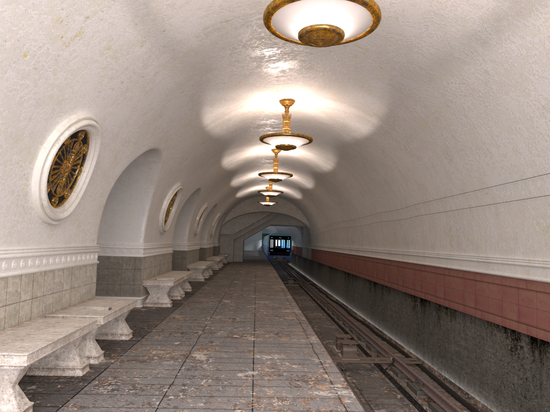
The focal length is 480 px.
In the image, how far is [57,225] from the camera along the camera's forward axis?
525 centimetres

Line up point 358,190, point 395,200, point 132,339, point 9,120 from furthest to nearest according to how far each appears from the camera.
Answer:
point 358,190, point 395,200, point 132,339, point 9,120

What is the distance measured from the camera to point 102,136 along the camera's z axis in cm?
569

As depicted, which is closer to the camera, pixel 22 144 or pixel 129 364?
pixel 22 144

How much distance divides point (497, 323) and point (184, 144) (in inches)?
241

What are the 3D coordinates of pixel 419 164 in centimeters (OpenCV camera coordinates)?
(258, -74, 853)

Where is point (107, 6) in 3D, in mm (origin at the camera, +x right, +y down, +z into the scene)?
(-1401, -1675, 3988)

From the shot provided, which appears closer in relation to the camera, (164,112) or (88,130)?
(88,130)

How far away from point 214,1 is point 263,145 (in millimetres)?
8245

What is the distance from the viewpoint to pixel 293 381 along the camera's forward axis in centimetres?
463

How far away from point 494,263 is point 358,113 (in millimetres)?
3590

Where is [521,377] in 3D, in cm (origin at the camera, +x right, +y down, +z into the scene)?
(318, 222, 615)

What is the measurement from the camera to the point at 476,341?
741 cm

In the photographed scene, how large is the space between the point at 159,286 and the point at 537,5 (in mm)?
7734

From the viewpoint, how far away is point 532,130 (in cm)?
520

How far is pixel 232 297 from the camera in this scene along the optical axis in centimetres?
1125

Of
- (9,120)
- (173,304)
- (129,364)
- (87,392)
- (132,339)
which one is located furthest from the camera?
(173,304)

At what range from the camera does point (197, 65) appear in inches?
246

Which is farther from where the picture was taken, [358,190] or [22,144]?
[358,190]

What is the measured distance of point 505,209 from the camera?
20.7 feet

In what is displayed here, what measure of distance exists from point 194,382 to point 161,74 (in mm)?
3599

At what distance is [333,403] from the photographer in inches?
159

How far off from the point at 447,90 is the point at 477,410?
176 inches
